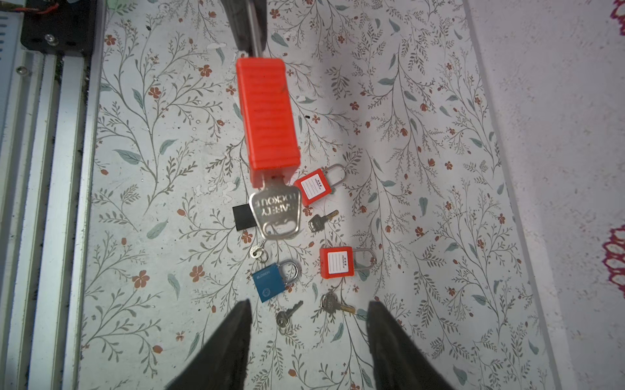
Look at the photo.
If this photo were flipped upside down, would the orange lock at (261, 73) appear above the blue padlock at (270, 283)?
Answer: no
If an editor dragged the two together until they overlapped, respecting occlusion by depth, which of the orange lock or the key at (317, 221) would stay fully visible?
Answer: the orange lock
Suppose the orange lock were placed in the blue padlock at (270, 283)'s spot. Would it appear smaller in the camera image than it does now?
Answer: yes
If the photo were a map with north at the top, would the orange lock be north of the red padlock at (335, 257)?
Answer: yes
